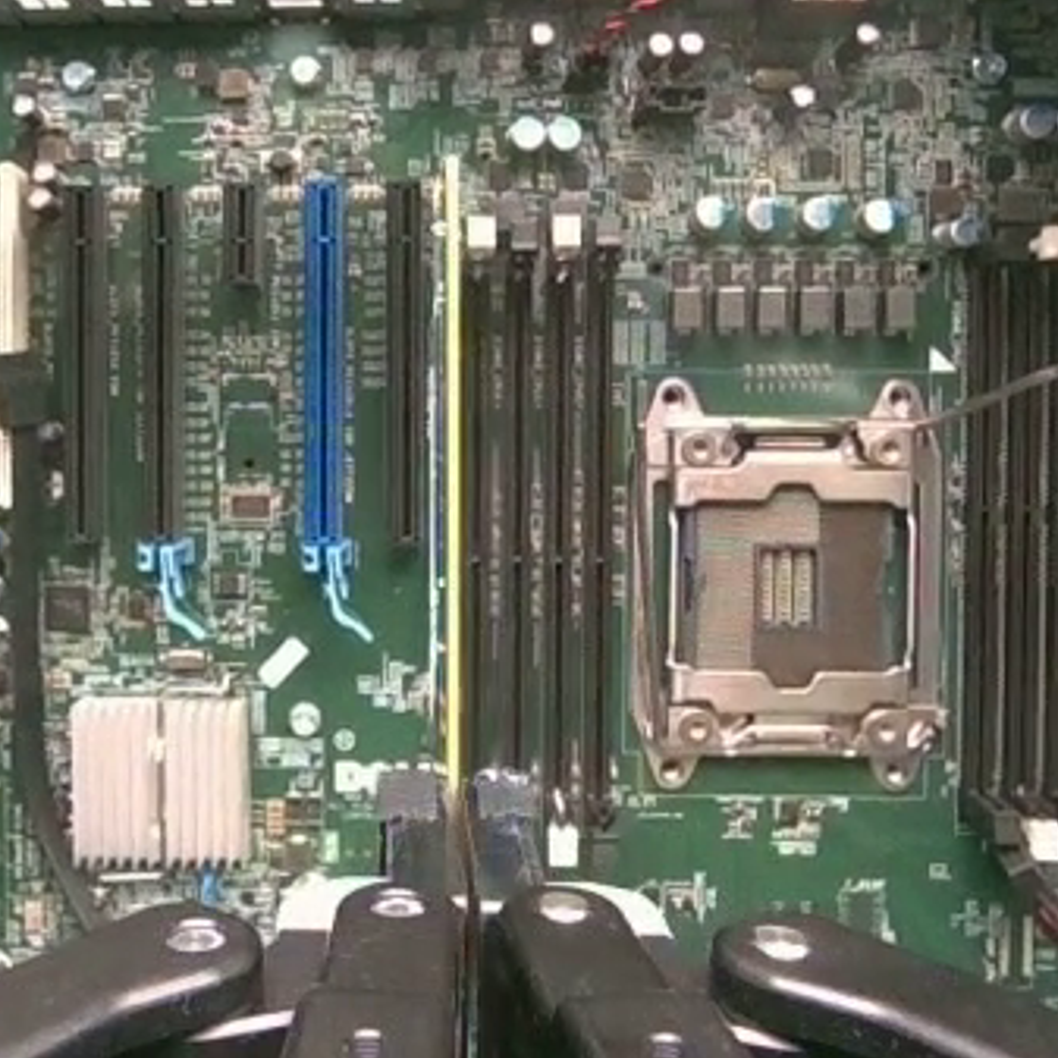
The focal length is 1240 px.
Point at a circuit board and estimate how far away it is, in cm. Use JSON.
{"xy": [469, 237], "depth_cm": 29.7}
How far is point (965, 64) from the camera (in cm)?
30.9
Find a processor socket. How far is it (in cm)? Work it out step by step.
Pixel: (789, 535)
Endpoints: (786, 753), (791, 420)
Size in the image = √((791 − 786)² + (753 − 420)²) = 333 px
Actual size ≈ 8.3 cm
Distance from the camera = focal length × actual size ÷ size in the image = 1240 × 8.3 ÷ 333 = 30.9 cm
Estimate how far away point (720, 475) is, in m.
0.307
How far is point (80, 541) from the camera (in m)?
0.313
